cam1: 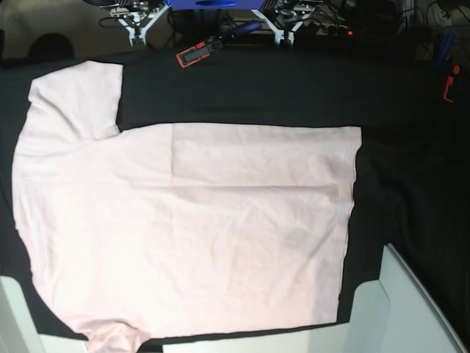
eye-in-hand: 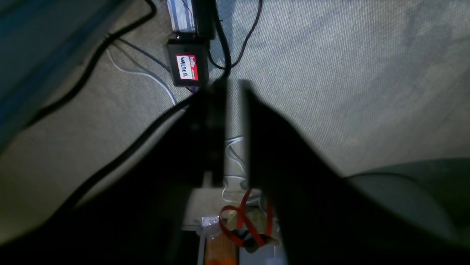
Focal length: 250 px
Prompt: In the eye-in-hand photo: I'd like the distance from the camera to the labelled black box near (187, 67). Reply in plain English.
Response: The labelled black box near (187, 67) sits about 68.3 centimetres away.

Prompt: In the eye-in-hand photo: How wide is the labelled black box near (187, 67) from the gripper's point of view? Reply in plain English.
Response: I'd say 10.3 centimetres.

